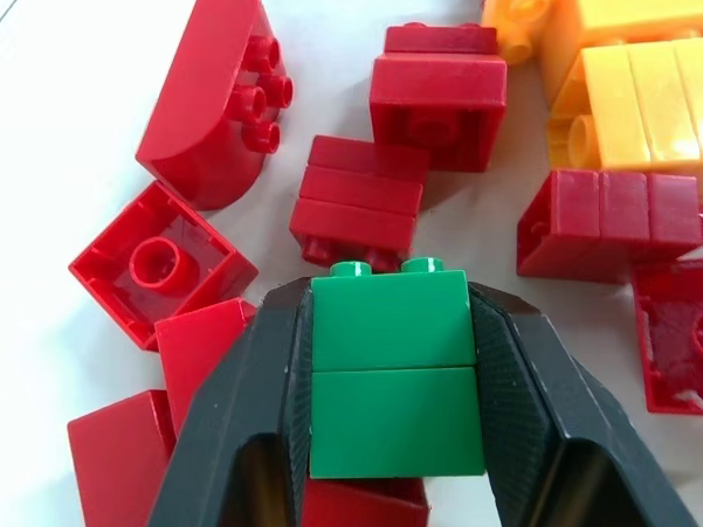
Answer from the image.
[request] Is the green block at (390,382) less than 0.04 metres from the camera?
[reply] No.
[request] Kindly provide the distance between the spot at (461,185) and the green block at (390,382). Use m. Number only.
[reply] 0.064
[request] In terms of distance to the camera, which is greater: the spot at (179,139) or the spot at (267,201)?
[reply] spot at (267,201)
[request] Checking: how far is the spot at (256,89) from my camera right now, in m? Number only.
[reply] 0.117
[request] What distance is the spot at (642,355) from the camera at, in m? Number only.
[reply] 0.096
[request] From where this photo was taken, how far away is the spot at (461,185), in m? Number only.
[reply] 0.126
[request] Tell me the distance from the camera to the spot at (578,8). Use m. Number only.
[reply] 0.106
